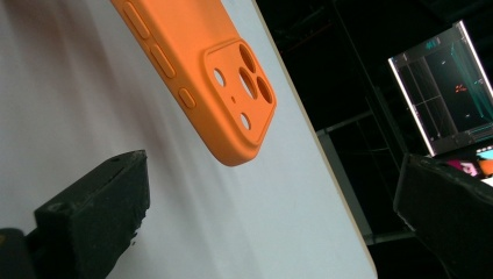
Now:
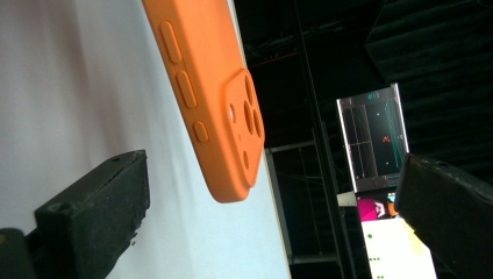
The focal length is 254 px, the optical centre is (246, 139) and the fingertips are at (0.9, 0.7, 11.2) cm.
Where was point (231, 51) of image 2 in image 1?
[216, 22]
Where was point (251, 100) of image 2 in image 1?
[253, 67]
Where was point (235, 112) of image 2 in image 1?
[224, 76]
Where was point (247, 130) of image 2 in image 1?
[247, 95]
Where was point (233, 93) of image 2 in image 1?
[219, 59]
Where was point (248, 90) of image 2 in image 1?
[246, 57]
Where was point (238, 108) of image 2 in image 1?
[230, 73]
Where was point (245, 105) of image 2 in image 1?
[243, 71]
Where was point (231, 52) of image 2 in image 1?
[217, 23]
